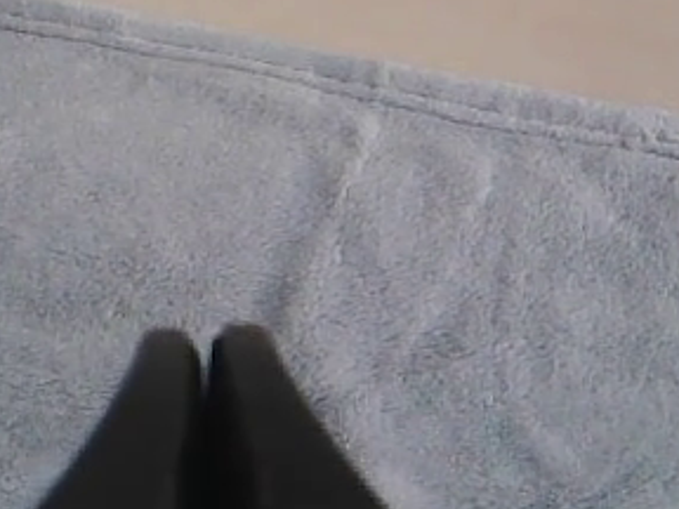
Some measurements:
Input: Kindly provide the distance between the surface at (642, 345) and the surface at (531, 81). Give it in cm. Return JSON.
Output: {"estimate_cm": 12.2}
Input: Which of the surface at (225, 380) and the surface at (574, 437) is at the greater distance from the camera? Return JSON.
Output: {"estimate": "surface at (574, 437)"}
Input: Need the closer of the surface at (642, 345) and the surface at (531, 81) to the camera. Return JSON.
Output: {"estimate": "surface at (642, 345)"}
